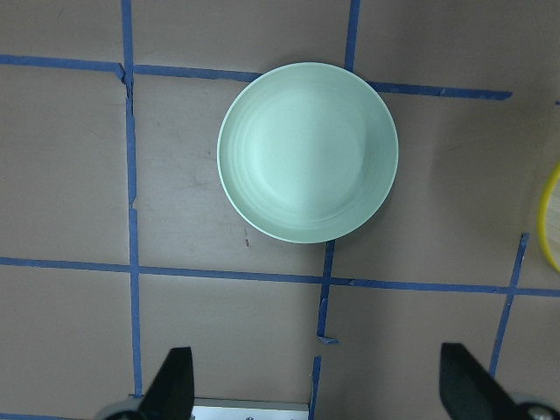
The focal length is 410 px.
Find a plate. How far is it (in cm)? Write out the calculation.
Position in the image: (306, 151)
Edge pixels: (216, 153), (398, 153)
Span in pixels = 398 - 216 = 182 px
Actual span ≈ 19.9 cm
Depth = focal length * actual span / span in pixels = 410 * 19.9 / 182 = 44.8 cm
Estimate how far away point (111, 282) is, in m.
0.513
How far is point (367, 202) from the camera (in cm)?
47.1
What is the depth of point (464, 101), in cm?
45.7
